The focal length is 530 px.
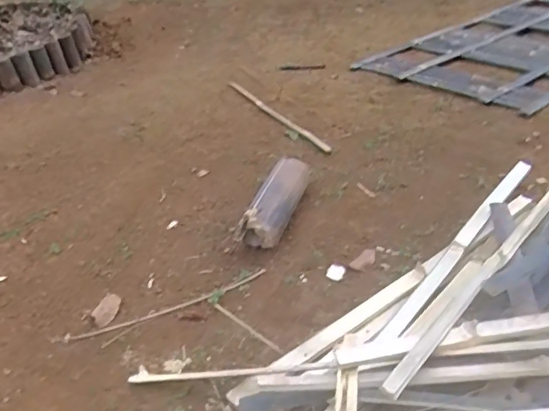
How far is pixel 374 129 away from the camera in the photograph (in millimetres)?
1863

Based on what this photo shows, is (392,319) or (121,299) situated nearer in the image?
(392,319)

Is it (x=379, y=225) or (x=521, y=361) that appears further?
(x=379, y=225)

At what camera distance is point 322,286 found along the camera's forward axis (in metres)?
1.21

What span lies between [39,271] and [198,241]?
15.96 inches

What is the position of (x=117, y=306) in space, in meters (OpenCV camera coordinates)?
(-0.350, 0.225, 1.177)

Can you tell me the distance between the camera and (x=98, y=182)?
1.68m

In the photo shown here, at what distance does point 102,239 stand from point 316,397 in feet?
2.57

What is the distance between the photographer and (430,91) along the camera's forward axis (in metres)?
2.17

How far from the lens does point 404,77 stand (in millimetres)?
2304

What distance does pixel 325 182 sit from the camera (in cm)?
156.4

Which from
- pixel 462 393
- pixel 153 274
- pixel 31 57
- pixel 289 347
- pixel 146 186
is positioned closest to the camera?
pixel 462 393

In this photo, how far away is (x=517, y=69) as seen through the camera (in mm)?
2273

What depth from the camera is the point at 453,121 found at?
6.321 feet

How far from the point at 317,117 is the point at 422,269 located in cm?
96.8

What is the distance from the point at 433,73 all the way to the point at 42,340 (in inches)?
74.64

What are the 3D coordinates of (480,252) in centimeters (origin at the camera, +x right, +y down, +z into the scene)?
(47.0, 10.7, 120.5)

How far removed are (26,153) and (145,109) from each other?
1.625 feet

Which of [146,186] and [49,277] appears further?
[146,186]

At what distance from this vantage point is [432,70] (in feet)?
7.65

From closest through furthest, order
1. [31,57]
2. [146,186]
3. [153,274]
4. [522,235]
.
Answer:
[522,235]
[153,274]
[146,186]
[31,57]

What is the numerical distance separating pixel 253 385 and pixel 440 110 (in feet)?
4.70

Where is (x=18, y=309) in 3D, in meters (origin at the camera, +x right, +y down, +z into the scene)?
(-0.585, 0.238, 1.206)
